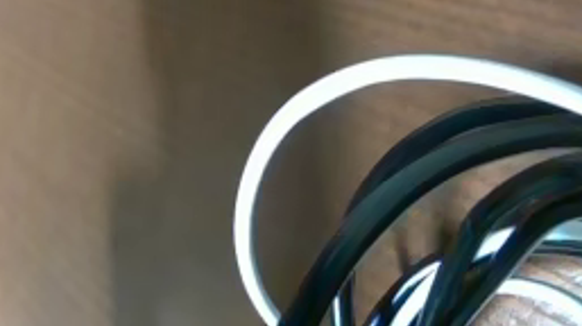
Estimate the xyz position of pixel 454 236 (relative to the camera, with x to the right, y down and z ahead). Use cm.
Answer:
(3.2, 1.5, 14.9)

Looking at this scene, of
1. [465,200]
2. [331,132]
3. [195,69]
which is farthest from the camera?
[195,69]

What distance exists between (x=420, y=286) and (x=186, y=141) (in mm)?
88

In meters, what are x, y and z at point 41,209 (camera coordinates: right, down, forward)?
(-0.091, 0.017, 0.265)

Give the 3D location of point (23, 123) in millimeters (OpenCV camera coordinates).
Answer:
(-102, -15, 276)

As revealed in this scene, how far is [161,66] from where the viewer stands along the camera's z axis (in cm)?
21.8

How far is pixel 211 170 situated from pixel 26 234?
108 mm

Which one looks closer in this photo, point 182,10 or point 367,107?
point 367,107

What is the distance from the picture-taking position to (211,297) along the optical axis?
0.658ft

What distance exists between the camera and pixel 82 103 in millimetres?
247

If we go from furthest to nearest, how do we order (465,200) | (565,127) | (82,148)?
1. (82,148)
2. (465,200)
3. (565,127)

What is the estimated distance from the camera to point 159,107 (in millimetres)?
218

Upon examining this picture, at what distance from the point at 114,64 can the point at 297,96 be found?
8.8cm

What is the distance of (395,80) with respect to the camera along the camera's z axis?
6.36 inches

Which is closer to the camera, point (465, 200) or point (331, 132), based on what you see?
point (465, 200)

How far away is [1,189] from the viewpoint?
0.945ft

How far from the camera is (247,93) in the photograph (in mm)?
193

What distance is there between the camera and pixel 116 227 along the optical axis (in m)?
0.233

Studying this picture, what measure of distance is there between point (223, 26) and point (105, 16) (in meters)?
0.059

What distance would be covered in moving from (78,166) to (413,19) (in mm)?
137

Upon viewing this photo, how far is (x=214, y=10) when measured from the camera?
203 millimetres

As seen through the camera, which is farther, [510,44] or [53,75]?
[53,75]
